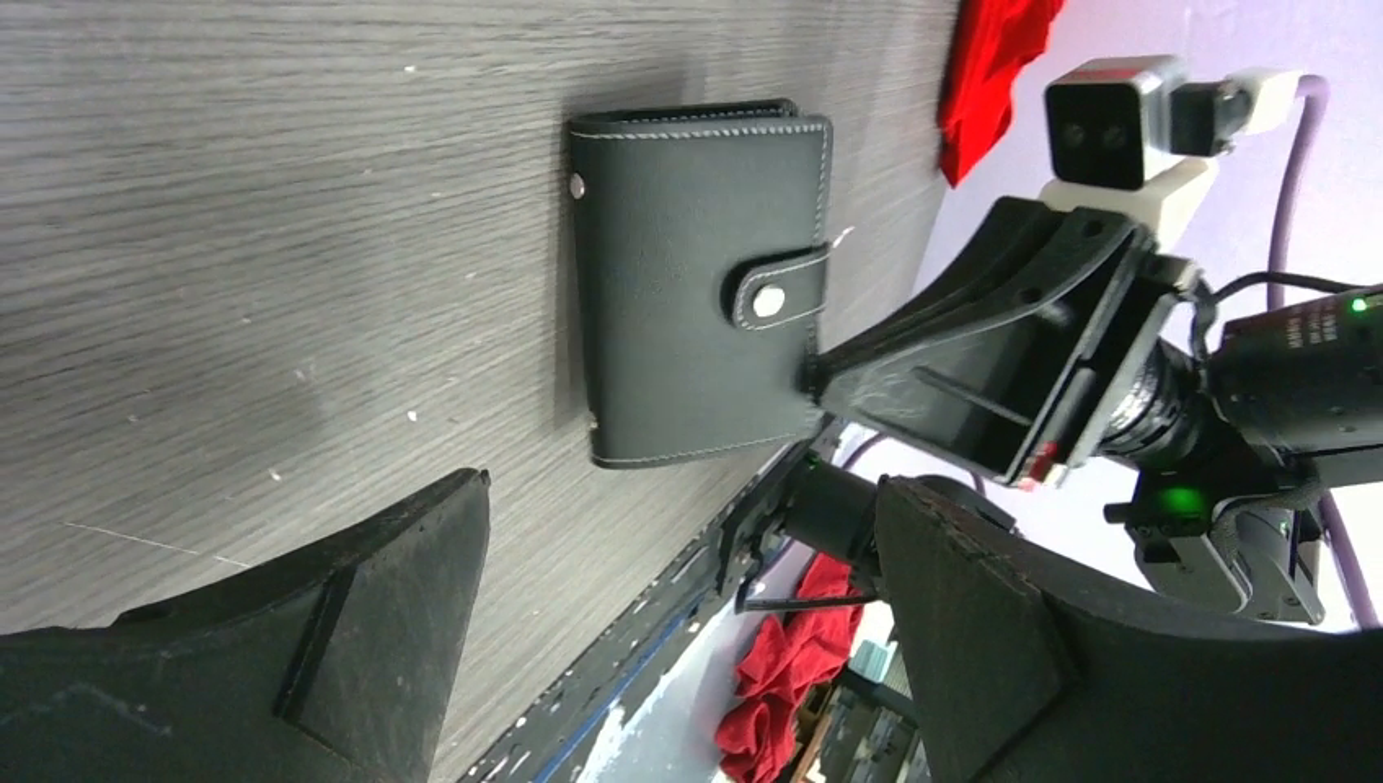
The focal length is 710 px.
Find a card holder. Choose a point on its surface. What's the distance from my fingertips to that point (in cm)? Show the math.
Where the fingertips would meet: at (679, 481), depth ≈ 14.9 cm
Card holder: at (698, 178), depth ≈ 19.0 cm
Ahead = object depth - fingertip depth = 19.0 - 14.9 = 4.1 cm
Right of the fingertips ≈ 0.4 cm
Down from the fingertips ≈ -7.6 cm
Total distance = √(ahead² + right² + down²) = √(4.1² + 0.4² + (-7.6)²) = 8.6 cm
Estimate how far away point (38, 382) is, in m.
0.102
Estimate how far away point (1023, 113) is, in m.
0.601
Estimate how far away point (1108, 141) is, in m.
0.257
